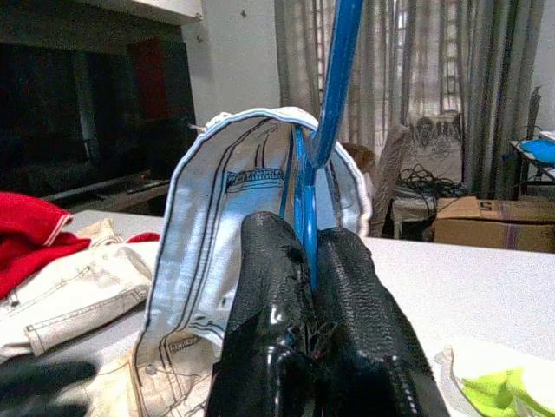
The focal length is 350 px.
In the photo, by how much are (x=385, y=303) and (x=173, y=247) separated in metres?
0.156

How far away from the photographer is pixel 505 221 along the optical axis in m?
1.203

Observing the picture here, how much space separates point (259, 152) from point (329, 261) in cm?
10.2

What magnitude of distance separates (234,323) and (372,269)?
31 mm

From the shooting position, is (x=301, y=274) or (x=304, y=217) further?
(x=304, y=217)

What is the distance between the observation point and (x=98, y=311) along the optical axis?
483mm

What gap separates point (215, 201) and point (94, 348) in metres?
0.398

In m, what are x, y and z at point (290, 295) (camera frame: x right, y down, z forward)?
(0.002, 0.016, 0.062)

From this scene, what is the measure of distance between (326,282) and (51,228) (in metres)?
0.643

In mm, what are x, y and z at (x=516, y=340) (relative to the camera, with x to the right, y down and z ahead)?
(279, 160, 409)

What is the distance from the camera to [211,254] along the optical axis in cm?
20.5

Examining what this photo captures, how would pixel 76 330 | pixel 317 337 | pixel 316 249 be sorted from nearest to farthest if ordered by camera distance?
1. pixel 317 337
2. pixel 316 249
3. pixel 76 330

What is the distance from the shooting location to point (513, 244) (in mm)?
1196

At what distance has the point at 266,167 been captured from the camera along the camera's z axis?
17.7cm

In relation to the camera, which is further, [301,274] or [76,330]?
[76,330]

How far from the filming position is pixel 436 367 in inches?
15.14

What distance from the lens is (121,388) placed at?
13.45 inches

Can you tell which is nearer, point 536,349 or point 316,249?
point 316,249

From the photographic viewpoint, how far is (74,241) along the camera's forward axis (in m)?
0.624

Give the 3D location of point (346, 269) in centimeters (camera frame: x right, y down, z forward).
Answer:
(1.4, 1.3, 7.3)

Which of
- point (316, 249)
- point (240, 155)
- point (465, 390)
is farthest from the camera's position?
point (465, 390)

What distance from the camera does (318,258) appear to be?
83mm

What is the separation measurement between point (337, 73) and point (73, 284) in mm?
555
